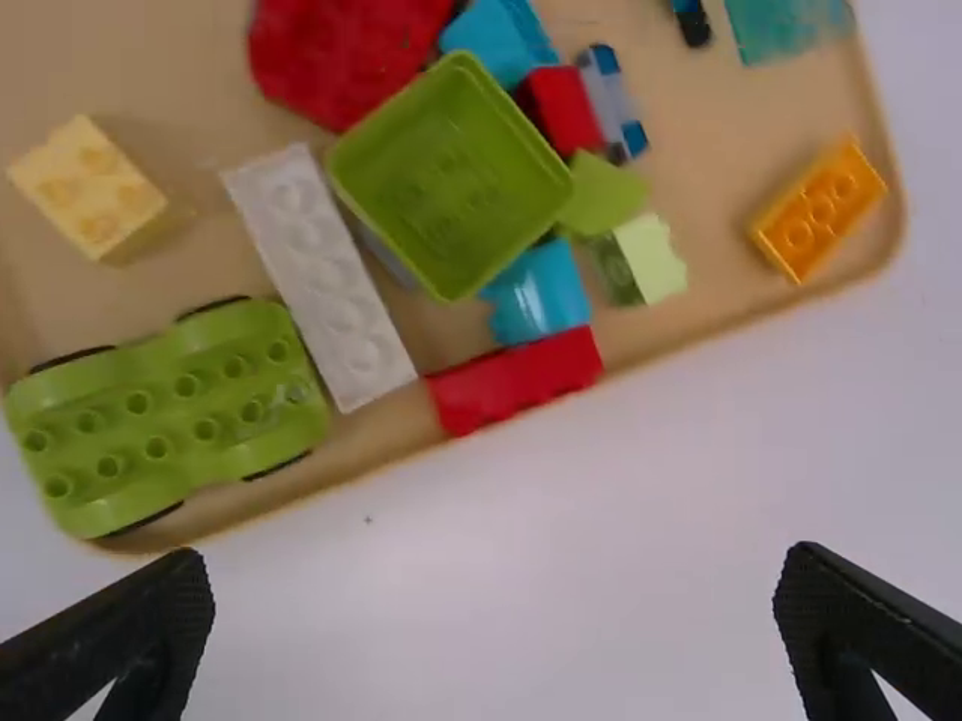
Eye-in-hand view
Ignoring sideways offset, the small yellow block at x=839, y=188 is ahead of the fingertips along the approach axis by 19.3 centimetres.
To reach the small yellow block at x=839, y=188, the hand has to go right.
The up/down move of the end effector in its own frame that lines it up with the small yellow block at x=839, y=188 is 3.0 centimetres up.
